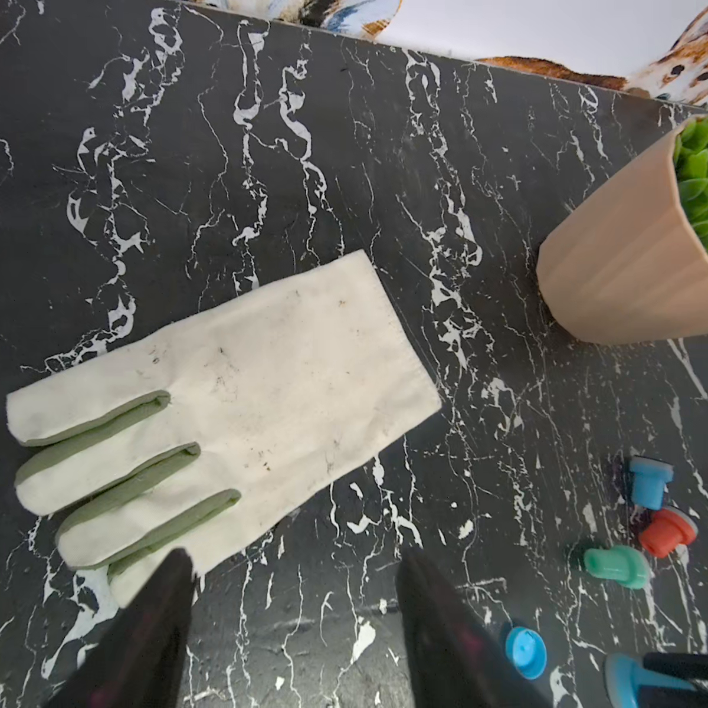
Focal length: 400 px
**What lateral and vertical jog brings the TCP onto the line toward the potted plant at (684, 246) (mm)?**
228 millimeters to the right, 31 millimeters up

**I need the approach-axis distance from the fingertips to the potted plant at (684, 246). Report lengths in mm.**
172 millimeters

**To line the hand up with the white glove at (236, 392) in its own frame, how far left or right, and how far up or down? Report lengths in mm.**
41 millimeters to the left, 51 millimeters down

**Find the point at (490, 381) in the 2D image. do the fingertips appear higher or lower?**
lower

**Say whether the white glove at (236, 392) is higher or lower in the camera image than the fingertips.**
higher

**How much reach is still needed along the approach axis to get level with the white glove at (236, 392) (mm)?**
152 millimeters

